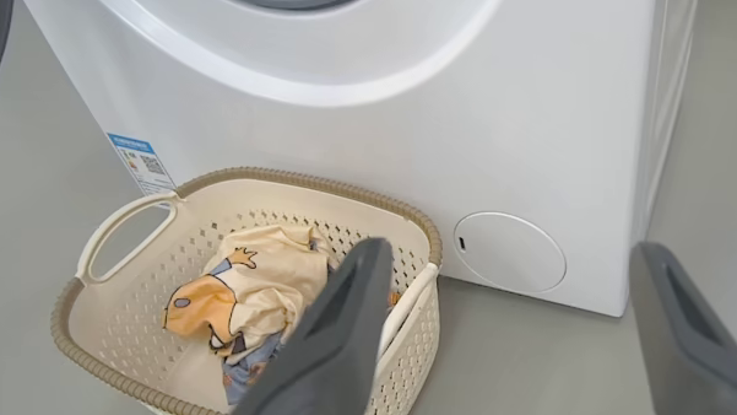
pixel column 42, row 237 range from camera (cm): 82.3
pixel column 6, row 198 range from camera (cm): 90.2
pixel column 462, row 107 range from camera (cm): 43.5
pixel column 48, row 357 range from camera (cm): 67.5
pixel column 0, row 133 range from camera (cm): 103.8
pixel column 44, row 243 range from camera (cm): 81.0
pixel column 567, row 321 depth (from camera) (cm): 55.6
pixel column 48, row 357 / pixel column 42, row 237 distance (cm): 20.1
